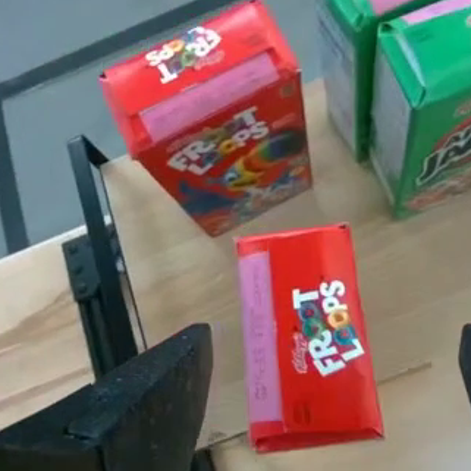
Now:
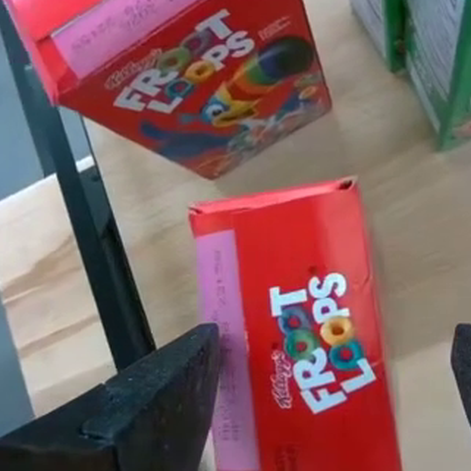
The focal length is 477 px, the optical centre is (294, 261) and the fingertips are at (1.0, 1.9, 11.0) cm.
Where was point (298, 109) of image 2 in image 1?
[288, 184]
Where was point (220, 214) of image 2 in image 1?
[259, 241]
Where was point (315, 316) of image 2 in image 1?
[324, 309]
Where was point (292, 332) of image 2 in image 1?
[308, 319]
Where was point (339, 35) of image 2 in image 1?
[319, 133]
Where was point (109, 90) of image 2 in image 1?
[168, 152]
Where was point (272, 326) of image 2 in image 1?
[293, 315]
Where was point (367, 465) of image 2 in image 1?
[358, 412]
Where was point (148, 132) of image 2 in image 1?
[182, 188]
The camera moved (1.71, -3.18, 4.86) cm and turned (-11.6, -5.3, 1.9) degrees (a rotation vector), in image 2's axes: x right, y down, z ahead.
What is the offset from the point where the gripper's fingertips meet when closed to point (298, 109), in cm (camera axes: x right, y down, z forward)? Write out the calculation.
In image 1: (288, 184)
Lens distortion: small
With the camera's turn undone = (288, 184) rotated by (11.6, 5.3, -1.9) degrees = (329, 79)
Parallax in x = 329 - 298 = 31 px
Pixels from centre = 329 - 294 = 35 px
Depth = (focal length * move right - pixels from centre * move ahead) / parallax = (477 * 1.71 - 35 * 4.86) / 31 = (815.67 - 170.1) / 31 = 645.57 / 31 = 20.8 cm
Right of the camera = (x - centre x) * depth / focal length = (298 - 294) * 20.8 / 477 = 0.2 cm
Down from the camera = (y - centre y) * depth / focal length = (109 - 261) * 20.8 / 477 = -6.6 cm
From the fingertips = (right, down, depth) - fingertips = (0.2, -6.6, 20.8) - (1.0, 1.9, 11.0) = (-0.8, -8.5, 9.8) cm
Would the fingertips close on that exact spot? no
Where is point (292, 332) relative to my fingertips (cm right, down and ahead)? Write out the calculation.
In image 1: (308, 319)
Lens distortion: small
With the camera's turn undone = (308, 319) rotated by (11.6, 5.3, -1.9) degrees = (353, 221)
Parallax in y = 221 - 332 = -111 px
Pixels from centre = 221 - 261 = -40 px
Depth = (focal length * move down - pixels from centre * move ahead) / parallax = (477 * (-3.18) - (-40) * 4.86) / (-111) = (-1516.86 - (-194.4)) / (-111) = -1322.46 / (-111) = 11.9 cm
Right of the camera = (x - centre x) * depth / focal length = (292 - 294) * 11.9 / 477 = 0.0 cm
Down from the camera = (y - centre y) * depth / focal length = (332 - 261) * 11.9 / 477 = 1.8 cm
From the fingertips = (right, down, depth) - fingertips = (0.0, 1.8, 11.9) - (1.0, 1.9, 11.0) = (-1.0, -0.1, 0.9) cm
Would the fingertips close on that exact spot? maybe
